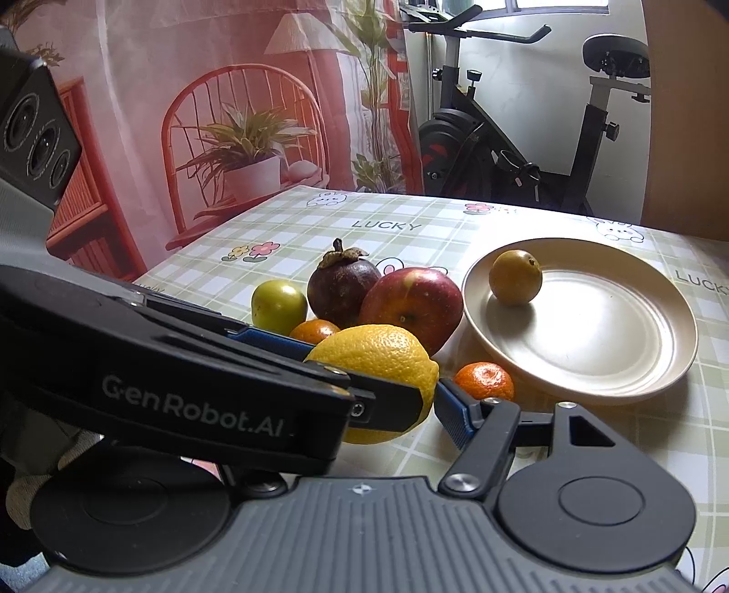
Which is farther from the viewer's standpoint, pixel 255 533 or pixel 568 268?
pixel 568 268

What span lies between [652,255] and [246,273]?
0.477 metres

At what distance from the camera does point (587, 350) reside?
19.8 centimetres

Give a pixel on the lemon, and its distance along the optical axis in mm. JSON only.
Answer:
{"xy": [374, 361], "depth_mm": 122}

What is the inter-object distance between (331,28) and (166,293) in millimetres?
814

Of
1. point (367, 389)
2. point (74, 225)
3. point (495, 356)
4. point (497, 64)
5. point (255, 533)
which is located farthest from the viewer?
point (497, 64)

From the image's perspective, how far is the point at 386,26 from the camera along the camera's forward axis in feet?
2.788

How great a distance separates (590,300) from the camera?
9.33 inches

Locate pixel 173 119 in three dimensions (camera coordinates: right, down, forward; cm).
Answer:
(-39.6, -38.2, 56.2)

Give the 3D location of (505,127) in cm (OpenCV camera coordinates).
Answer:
(60.2, -72.6, 119.9)

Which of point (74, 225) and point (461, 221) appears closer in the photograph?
point (461, 221)

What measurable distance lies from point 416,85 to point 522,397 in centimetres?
145.2

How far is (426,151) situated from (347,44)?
60.4cm

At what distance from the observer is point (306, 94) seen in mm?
731

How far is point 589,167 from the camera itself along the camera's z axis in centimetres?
75.0

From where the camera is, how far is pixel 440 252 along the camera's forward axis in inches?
13.87

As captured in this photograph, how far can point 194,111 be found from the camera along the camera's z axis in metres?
0.585

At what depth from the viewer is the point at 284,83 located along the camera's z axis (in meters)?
0.683
